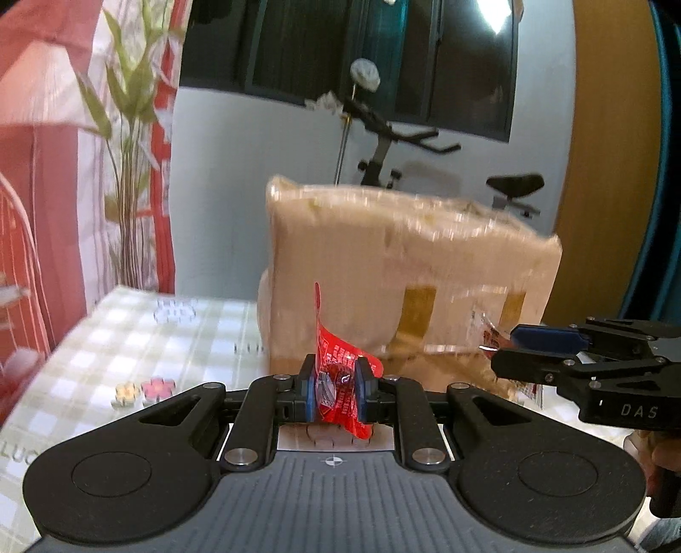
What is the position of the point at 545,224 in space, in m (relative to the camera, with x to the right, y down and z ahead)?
(0.927, -0.279, 1.160)

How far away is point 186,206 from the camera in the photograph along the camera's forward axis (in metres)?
1.06

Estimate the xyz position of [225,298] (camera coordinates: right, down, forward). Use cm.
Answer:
(-47.9, 4.6, 136.5)

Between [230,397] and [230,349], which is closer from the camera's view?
[230,397]

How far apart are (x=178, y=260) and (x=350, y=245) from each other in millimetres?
1060

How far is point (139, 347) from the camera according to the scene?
0.37 m

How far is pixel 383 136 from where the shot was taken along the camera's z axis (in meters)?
1.14

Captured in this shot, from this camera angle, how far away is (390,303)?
0.25 m

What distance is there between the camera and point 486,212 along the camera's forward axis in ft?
1.30

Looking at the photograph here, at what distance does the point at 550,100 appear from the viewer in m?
0.99

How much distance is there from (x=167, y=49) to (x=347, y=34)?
1.47 m

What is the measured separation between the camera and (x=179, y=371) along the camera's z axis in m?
0.34

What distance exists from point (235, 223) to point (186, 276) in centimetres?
30.3

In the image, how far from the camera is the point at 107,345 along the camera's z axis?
13.94 inches

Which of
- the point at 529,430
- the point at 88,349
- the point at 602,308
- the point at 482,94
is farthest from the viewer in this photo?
the point at 482,94

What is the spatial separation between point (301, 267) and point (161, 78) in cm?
66.3

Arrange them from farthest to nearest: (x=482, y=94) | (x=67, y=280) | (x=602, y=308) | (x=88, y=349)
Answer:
1. (x=482, y=94)
2. (x=602, y=308)
3. (x=67, y=280)
4. (x=88, y=349)

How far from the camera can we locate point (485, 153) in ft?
4.13

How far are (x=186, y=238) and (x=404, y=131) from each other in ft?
3.88

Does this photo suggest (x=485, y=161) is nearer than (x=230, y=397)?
No

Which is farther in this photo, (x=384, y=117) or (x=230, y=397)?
(x=384, y=117)

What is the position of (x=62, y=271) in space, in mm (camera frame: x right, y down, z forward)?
(-421, -27, 362)

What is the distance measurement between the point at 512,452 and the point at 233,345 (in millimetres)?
402
